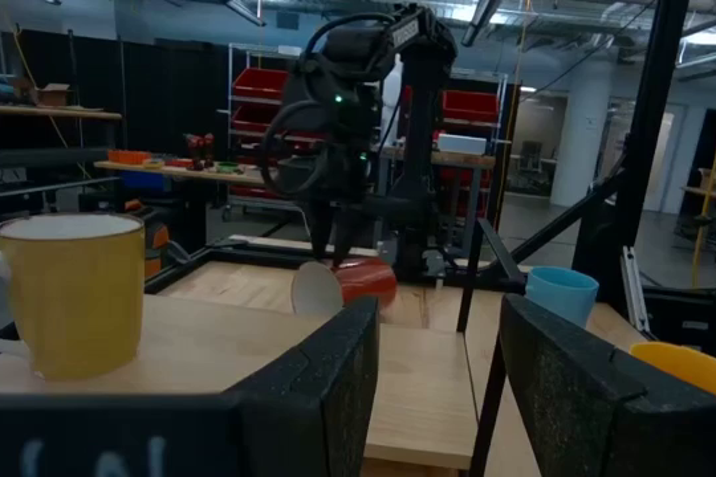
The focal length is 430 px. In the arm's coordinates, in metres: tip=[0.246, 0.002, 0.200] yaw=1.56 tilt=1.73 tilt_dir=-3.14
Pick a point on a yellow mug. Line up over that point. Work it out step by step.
Yellow mug: at (68, 257)
Where the gripper would land: below the picture
Gap right in the picture ≈ -0.247 m
Gap up in the picture ≈ 0.191 m
Picture right, in the arm's axes = (cos(yaw), sin(yaw)) = (cos(1.56), sin(1.56)) = (0.011, 1.000)
Picture up, in the arm's axes = (-sin(yaw), cos(yaw)) = (-1.000, 0.011)
Move = gap right · picture right + gap up · picture up = -0.247 · (0.011, 1.000) + 0.191 · (-1.000, 0.011) = (-0.194, -0.245) m
Target = tip + move = (0.246, 0.002) + (-0.194, -0.245) = (0.052, -0.243) m
Length of the move = √((-0.194)² + (-0.245)²) = 0.313 m
Lined up already (within 0.02 m)? 0.313 ≥ 0.02, so no
